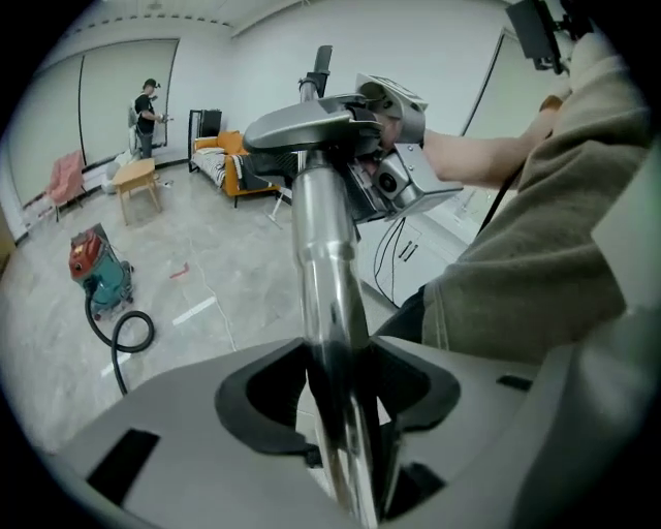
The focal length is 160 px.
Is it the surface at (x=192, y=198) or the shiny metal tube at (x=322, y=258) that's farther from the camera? The surface at (x=192, y=198).
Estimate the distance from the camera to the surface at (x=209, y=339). 64.1 centimetres.
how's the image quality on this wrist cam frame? It's a wide fisheye view with dark corners, decently lit but a bit soft.
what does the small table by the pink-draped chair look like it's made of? Wood, by the look of it
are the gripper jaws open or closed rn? Closed around the metal tube
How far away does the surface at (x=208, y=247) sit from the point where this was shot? 104.1 centimetres.
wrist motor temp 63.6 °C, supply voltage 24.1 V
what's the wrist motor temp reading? The wrist motor is reading 63.6 °C.
